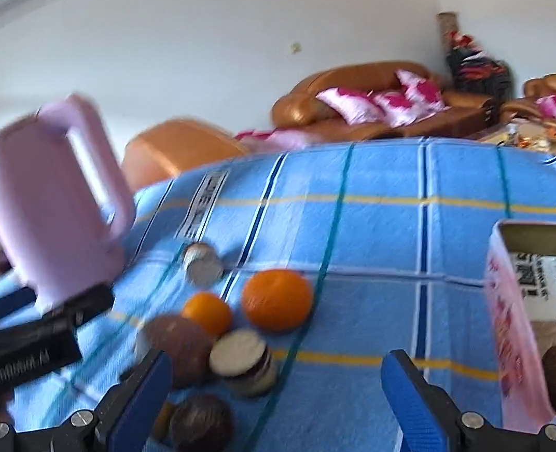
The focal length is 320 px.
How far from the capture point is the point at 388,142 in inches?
12.19

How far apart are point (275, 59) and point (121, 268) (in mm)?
2442

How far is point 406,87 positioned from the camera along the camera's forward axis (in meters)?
2.54

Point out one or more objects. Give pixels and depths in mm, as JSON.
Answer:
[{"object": "pink tin", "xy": [515, 351], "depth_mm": 112}, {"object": "oranges", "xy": [277, 299], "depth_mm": 194}]

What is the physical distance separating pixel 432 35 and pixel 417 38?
0.36 m

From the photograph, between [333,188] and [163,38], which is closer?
[333,188]

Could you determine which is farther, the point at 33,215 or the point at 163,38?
the point at 163,38

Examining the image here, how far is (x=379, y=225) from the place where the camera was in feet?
0.86

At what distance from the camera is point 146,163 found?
47.13 inches

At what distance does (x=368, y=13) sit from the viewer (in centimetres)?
262.6

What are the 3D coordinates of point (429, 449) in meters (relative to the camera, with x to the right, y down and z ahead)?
(0.041, 0.058, 0.063)

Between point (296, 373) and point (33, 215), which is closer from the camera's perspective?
point (296, 373)

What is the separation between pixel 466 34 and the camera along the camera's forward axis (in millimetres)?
2997

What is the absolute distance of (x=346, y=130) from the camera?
1.90m

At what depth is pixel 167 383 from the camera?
10.1 cm

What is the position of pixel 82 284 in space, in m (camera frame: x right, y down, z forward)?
(-0.212, 0.057, 0.294)

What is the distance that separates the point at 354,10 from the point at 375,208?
3178 millimetres

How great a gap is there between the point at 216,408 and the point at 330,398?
6.0cm
